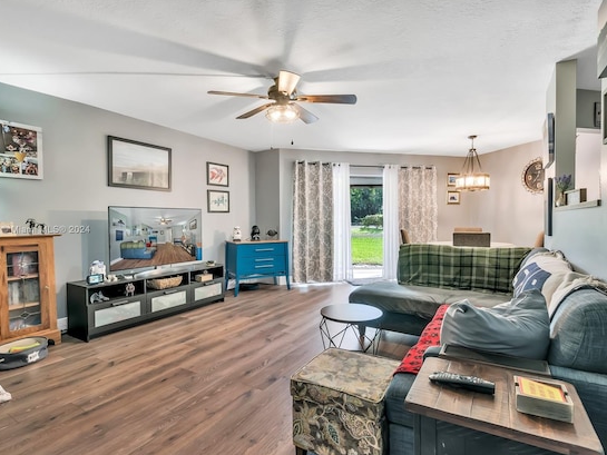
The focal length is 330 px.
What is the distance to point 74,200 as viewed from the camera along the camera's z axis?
3408mm

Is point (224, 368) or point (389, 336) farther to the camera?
point (389, 336)

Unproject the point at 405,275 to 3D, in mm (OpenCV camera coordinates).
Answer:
(1132, 529, 3583)

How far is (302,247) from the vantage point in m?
5.80

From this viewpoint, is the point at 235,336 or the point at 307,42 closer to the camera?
the point at 307,42

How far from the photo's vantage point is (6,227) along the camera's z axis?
2.76m

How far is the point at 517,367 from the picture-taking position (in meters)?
1.22

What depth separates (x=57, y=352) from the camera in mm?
2835

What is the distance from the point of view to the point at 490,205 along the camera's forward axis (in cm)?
618

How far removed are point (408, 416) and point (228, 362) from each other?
168cm

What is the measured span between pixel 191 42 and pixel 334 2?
1035mm

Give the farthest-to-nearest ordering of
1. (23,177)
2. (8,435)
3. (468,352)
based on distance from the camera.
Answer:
1. (23,177)
2. (8,435)
3. (468,352)

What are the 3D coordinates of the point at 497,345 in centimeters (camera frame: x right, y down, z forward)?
(78, 47, 130)

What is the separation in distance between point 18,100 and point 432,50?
3.64m

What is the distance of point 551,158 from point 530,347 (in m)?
2.08

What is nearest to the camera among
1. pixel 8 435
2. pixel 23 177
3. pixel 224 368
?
pixel 8 435

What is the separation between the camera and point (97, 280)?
326cm

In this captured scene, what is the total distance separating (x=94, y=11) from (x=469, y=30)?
91.2 inches

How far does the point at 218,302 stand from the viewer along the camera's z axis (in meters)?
4.50

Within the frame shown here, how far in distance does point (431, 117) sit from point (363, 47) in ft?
6.65

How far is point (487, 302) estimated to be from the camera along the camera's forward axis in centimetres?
277

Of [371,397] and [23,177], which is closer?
[371,397]

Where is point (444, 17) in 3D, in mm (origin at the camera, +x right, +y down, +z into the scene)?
(860, -1278, 1986)
